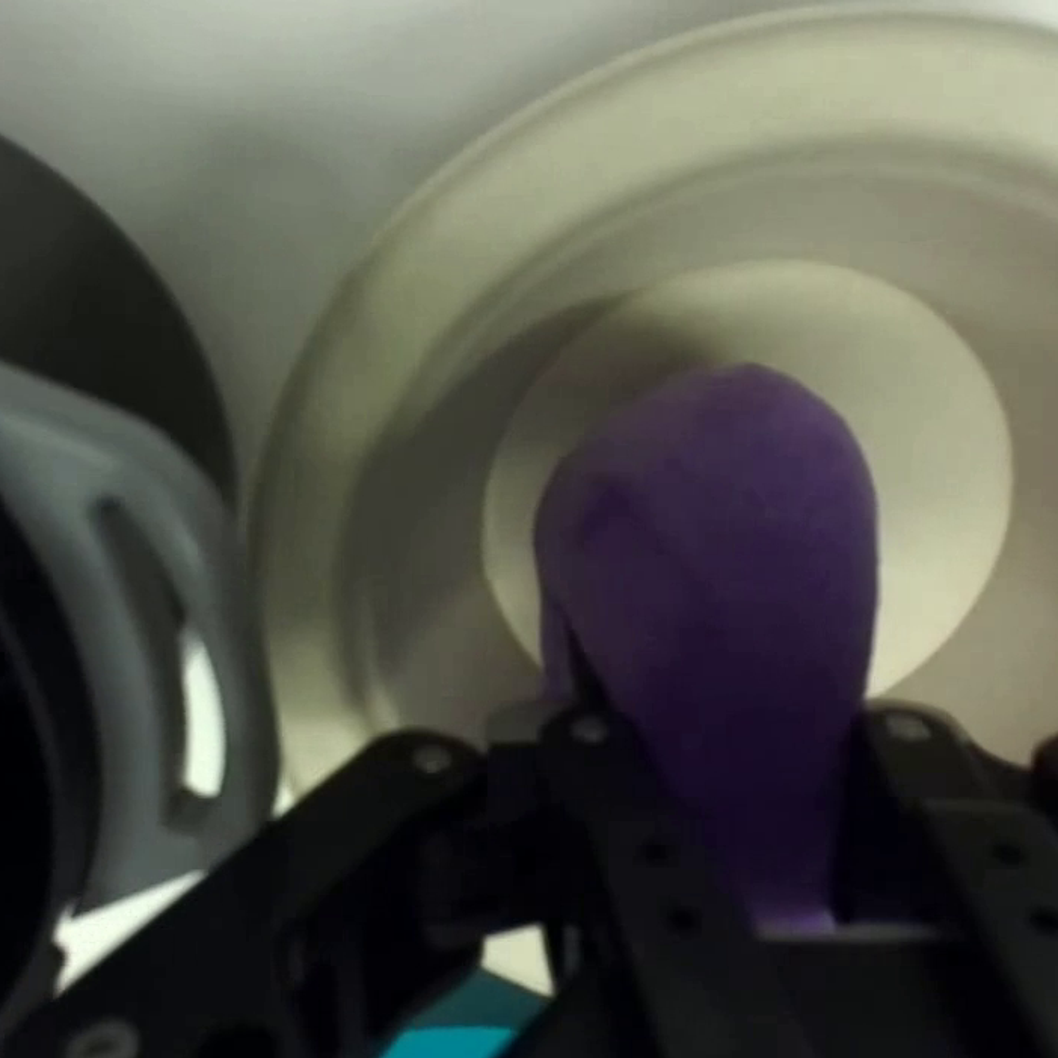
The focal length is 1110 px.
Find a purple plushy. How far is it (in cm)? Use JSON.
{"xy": [713, 530], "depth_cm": 13.3}
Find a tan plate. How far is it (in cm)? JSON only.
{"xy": [826, 82], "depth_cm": 13.9}
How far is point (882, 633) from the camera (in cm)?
19.6
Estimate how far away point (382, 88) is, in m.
0.16
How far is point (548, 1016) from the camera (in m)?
0.09
